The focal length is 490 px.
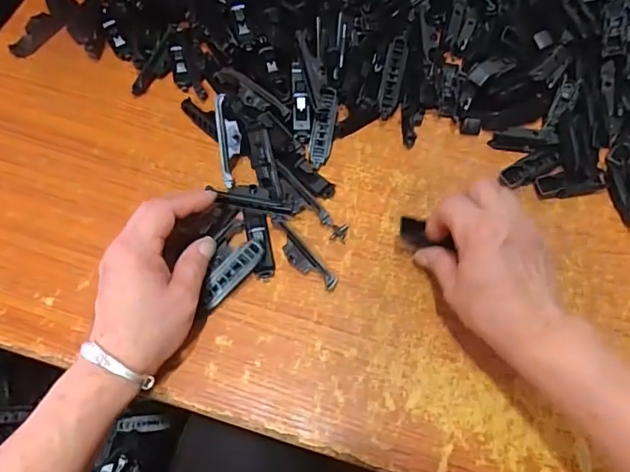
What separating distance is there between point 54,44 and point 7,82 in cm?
6.3

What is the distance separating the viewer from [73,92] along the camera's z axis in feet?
1.602

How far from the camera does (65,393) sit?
312 millimetres

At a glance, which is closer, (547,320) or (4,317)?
(547,320)

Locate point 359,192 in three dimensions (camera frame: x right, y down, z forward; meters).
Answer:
(0.041, -0.040, 0.450)

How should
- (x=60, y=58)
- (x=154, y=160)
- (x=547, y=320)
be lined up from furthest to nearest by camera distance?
(x=60, y=58) → (x=154, y=160) → (x=547, y=320)

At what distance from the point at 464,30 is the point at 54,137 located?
419mm

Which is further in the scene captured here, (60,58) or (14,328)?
(60,58)

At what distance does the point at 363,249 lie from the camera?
42.6cm

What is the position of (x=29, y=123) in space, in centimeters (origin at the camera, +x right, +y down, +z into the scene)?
(-26.7, -10.5, 46.6)

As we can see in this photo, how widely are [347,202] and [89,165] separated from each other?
0.239 m

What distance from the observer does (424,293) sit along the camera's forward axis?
16.10 inches

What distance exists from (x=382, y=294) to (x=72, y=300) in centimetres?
25.1

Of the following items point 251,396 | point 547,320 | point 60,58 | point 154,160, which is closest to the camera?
point 547,320

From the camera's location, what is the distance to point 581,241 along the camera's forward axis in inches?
16.97

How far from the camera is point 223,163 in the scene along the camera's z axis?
436 mm

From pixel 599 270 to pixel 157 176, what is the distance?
0.400 m

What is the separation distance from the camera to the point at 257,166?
429 mm

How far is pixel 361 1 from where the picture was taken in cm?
48.4

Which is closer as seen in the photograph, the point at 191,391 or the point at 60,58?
the point at 191,391

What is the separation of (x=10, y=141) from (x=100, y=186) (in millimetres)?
96

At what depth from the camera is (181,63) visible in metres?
0.497

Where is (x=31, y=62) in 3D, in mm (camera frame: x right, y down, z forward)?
(-286, -175, 502)
